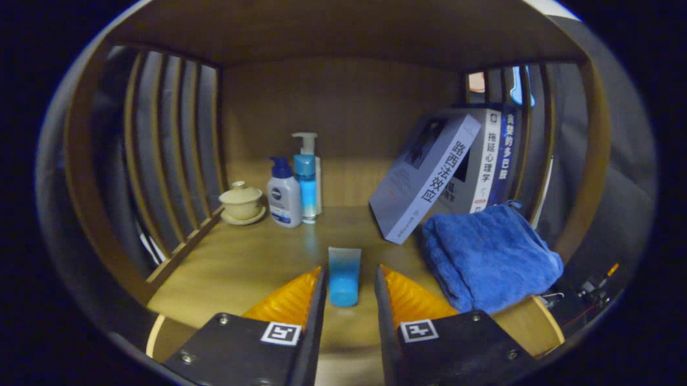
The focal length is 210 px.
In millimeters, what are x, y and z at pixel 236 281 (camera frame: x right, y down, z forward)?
(-134, 128, 220)

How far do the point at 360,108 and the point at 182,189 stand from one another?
0.371 metres

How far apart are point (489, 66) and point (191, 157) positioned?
1.928 ft

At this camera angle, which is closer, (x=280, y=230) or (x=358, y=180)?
(x=280, y=230)

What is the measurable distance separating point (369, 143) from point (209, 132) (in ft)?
1.096

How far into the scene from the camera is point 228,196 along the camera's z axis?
1.154ft

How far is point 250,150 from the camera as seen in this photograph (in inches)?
16.24

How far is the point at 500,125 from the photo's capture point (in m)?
0.247

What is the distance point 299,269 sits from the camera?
0.261 m

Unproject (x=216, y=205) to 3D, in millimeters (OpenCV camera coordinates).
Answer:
(-262, 32, 384)

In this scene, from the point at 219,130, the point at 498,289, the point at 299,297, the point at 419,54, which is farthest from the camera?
the point at 219,130

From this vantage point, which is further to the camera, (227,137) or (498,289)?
(227,137)

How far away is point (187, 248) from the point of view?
25.5 cm

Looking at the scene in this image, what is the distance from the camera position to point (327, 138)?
418 mm

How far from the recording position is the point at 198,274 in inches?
8.56

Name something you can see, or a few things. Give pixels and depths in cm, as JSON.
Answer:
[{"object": "blue pump bottle", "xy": [306, 174], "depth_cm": 36.6}, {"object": "lidded cup", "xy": [242, 202], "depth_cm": 35.1}, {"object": "wooden desk", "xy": [243, 265], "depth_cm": 25.2}, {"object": "folded blue towel", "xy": [489, 255], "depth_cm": 18.6}, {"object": "grey book", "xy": [424, 178], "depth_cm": 29.7}, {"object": "white bottle", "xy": [284, 197], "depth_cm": 35.3}]

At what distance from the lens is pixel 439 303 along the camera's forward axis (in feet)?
0.288

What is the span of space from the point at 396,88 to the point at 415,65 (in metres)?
0.083
